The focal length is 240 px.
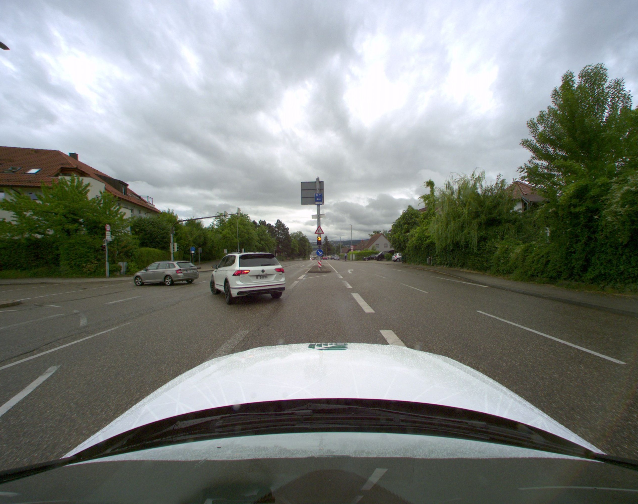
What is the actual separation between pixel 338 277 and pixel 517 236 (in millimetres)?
11091

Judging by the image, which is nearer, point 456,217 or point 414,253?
point 456,217

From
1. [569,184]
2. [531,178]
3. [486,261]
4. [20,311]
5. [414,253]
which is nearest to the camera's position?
[569,184]

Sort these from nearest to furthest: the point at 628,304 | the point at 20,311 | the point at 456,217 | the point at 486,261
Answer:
1. the point at 628,304
2. the point at 20,311
3. the point at 486,261
4. the point at 456,217

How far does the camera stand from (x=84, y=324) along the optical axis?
19.8 feet

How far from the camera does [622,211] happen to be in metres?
6.25

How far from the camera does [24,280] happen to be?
726 inches

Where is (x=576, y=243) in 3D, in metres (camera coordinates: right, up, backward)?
(9.54, 0.30, -8.69)

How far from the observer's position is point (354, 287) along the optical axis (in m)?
10.5

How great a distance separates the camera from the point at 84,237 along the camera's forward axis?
20.2m

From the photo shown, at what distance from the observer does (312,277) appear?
15829 millimetres

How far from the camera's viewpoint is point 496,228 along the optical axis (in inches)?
612

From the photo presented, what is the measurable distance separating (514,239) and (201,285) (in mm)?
17359

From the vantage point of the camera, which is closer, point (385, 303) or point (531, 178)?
point (385, 303)

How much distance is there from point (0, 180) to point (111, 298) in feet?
95.0

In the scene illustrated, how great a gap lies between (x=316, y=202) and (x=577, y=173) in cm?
1559

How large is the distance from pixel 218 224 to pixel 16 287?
31207 mm

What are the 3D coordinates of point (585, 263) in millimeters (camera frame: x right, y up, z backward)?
(9878, -404, -8668)

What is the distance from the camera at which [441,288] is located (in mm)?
9972

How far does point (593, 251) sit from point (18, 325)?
17501 mm

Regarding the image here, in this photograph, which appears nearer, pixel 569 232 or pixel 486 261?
pixel 569 232

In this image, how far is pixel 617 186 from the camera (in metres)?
7.29

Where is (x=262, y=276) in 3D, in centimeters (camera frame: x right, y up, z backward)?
(-169, -73, -733)
